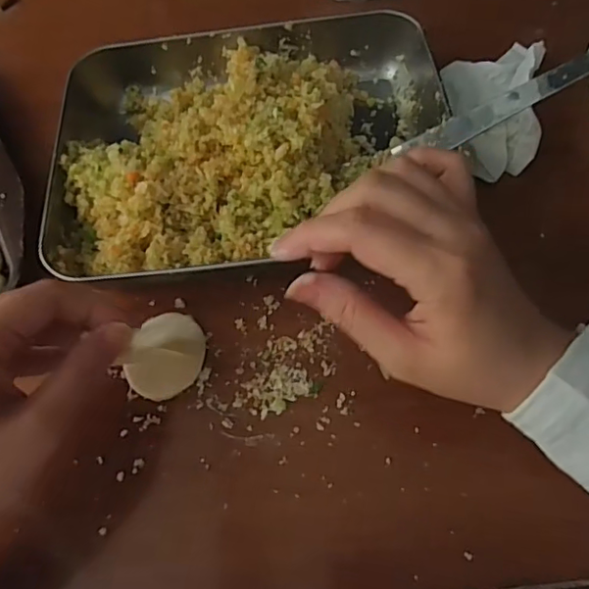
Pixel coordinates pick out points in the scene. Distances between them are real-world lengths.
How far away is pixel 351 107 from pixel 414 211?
0.202 meters

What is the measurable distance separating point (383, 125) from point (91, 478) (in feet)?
0.964

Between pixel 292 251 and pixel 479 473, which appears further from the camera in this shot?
pixel 479 473

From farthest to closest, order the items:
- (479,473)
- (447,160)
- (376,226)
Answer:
(479,473)
(447,160)
(376,226)

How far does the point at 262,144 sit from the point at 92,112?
0.152 metres

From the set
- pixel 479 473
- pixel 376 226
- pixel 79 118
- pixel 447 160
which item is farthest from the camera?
pixel 79 118

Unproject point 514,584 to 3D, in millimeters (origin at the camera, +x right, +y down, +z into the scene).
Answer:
(104, 136, 283)

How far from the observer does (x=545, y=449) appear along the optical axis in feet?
0.888

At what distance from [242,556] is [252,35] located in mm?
338

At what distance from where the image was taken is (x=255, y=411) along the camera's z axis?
0.322 meters

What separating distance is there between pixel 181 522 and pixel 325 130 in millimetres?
245

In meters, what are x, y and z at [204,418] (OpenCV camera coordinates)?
(-0.050, 0.068, 0.323)

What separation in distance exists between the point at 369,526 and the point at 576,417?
0.113 meters

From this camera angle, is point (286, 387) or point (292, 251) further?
point (286, 387)

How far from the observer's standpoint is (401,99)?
408 millimetres

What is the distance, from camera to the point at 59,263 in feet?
1.083

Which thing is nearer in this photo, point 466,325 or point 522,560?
point 466,325

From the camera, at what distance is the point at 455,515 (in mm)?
293

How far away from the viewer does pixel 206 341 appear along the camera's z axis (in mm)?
341

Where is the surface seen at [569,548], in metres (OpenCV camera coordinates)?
(0.132, 0.120, 0.284)

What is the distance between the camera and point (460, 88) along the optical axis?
0.395 m

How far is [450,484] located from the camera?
29.9 cm

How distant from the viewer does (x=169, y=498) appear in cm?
31.0
